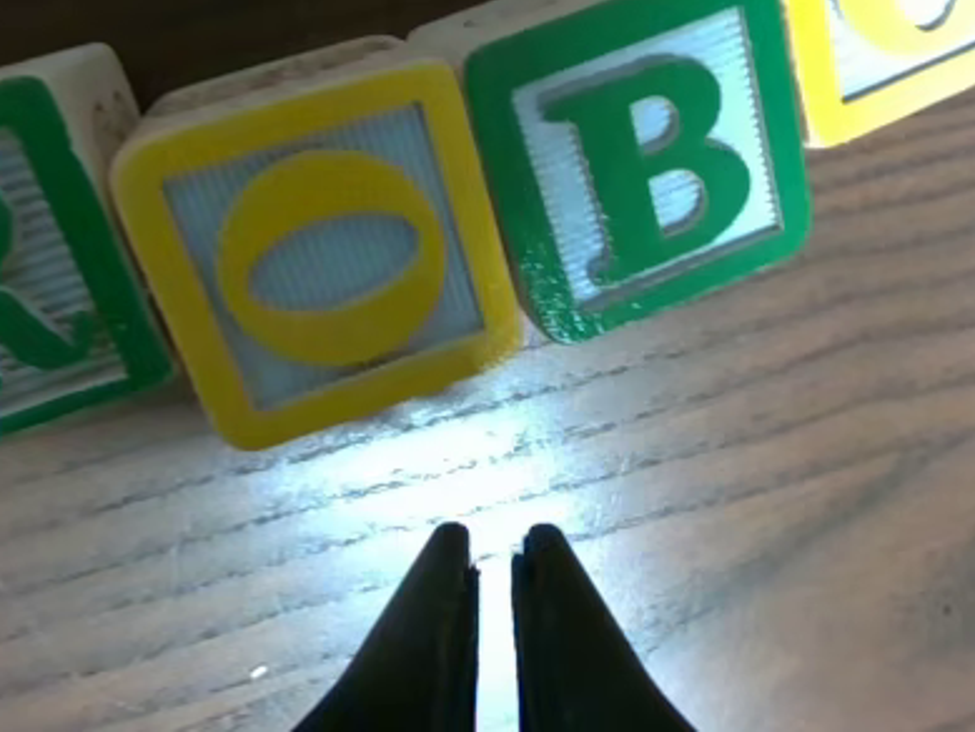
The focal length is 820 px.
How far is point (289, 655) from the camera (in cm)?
12.0
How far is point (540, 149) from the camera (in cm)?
7.1
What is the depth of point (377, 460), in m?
0.11
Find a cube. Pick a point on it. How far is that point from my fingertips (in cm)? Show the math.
Where the fingertips would meet: at (481, 570), depth ~ 9.5 cm
Cube: at (625, 63), depth ~ 7.1 cm
Ahead = object depth - fingertip depth = 7.1 - 9.5 = -2.4 cm
Right of the fingertips ~ 1.3 cm
Down from the fingertips ~ -5.3 cm
Distance = sqrt(ahead**2 + right**2 + down**2) = sqrt((-2.4)**2 + 1.3**2 + (-5.3)**2) = 6.0 cm
